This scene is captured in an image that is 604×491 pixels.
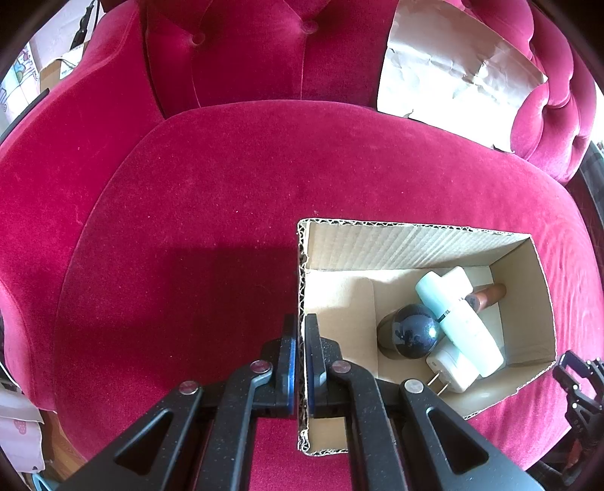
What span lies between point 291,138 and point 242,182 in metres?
0.090

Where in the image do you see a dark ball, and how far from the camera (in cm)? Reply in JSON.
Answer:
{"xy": [413, 334], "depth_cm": 12.9}

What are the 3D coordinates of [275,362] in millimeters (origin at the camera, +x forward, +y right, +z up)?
(87, -11, -39)

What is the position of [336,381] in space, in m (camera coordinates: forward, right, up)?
(0.074, 0.012, -0.041)

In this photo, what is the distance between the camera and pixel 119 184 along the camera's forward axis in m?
0.230

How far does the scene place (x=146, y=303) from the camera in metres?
0.167

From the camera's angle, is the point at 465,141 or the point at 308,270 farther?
the point at 465,141

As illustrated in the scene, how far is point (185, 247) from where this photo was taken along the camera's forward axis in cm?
19.0

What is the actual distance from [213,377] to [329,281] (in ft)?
0.375

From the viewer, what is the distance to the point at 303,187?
8.66 inches

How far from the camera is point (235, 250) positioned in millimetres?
190

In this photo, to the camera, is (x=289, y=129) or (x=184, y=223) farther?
(x=289, y=129)

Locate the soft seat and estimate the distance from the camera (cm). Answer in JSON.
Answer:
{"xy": [211, 196], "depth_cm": 21.4}

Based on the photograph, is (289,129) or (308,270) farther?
(289,129)

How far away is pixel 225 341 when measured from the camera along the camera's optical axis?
0.158 metres

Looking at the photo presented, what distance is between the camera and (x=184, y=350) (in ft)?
0.503

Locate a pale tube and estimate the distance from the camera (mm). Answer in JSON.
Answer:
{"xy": [459, 325], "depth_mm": 128}

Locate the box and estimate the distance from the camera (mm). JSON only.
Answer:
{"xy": [423, 242], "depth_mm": 144}

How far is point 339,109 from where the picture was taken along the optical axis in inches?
11.45

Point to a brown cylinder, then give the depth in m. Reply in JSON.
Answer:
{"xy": [489, 295], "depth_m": 0.160}

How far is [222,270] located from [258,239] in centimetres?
4.0

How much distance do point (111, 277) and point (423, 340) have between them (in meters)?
0.273

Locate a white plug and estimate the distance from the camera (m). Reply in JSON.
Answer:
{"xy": [453, 372], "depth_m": 0.128}
